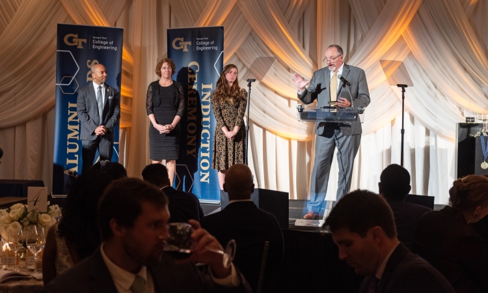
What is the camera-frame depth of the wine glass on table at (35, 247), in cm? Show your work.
Edges: (31, 225), (36, 273)
Actual size across the line of sight ≈ 23.6 cm
Apparent size = √((36 − 31)² + (273 − 225)²) = 48 px
Focal length ≈ 560 px
Depth = focal length × actual size / apparent size = 560 × 23.6 / 48 = 275.3 cm
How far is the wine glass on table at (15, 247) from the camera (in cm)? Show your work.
Edges: (19, 227), (19, 270)
Actual size across the line of sight ≈ 20.9 cm
Apparent size = 270 − 227 = 43 px
Depth = focal length × actual size / apparent size = 560 × 20.9 / 43 = 272.2 cm
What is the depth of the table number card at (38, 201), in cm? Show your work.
Edges: (39, 186), (40, 212)
Actual size across the line of sight ≈ 13.6 cm
Apparent size = √((40 − 39)² + (212 − 186)²) = 26 px
Depth = focal length × actual size / apparent size = 560 × 13.6 / 26 = 292.9 cm
